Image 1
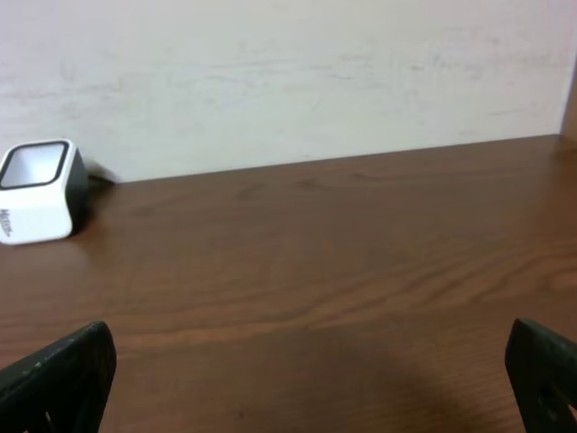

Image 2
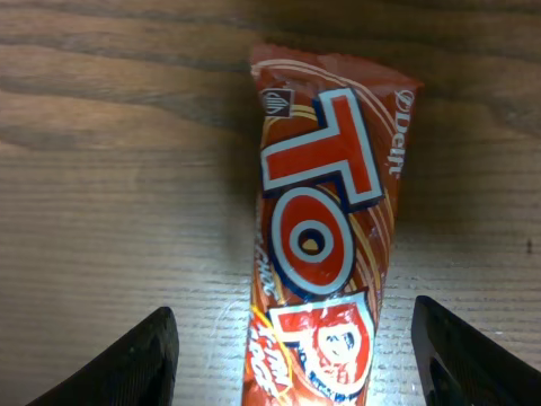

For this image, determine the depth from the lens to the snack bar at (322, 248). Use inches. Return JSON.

{"estimate_in": 4.2}

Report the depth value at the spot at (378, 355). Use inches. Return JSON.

{"estimate_in": 5.1}

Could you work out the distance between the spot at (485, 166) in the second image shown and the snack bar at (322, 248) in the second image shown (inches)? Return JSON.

{"estimate_in": 2.4}

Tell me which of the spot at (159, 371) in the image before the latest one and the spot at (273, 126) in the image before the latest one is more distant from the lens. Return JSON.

{"estimate": "spot at (273, 126) in the image before the latest one"}

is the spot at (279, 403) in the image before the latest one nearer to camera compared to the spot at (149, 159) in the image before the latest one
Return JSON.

{"estimate": true}

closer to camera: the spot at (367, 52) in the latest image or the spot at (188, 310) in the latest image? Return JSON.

{"estimate": "spot at (367, 52) in the latest image"}

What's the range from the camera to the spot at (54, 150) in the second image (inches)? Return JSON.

{"estimate_in": 5.4}

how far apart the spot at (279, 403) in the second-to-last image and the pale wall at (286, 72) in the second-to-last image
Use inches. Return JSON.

{"estimate_in": 17.0}

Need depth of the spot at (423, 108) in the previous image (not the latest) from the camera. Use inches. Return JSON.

{"estimate_in": 23.1}

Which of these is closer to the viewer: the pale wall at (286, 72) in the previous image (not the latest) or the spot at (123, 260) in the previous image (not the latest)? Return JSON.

{"estimate": "spot at (123, 260) in the previous image (not the latest)"}

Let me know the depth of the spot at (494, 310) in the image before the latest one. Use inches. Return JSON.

{"estimate_in": 12.3}

